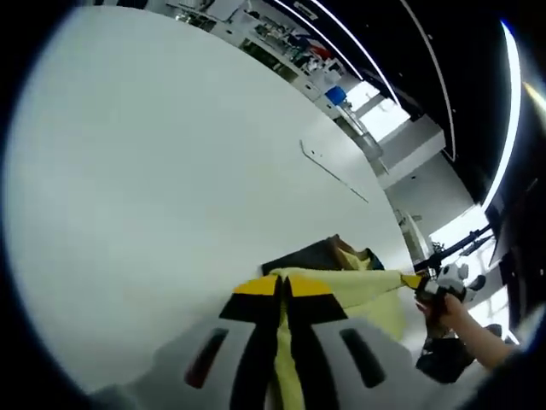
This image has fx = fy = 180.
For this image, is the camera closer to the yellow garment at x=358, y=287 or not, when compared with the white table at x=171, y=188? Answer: Nope.
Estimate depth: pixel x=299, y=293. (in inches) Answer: About 3.5 in.
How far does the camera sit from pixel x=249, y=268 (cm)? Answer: Looks like 14.3 cm.
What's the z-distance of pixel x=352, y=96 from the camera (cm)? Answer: I'd estimate 578.9 cm.
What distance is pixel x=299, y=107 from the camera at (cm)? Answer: That's 56.4 cm.
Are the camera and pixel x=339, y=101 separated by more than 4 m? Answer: Nope.
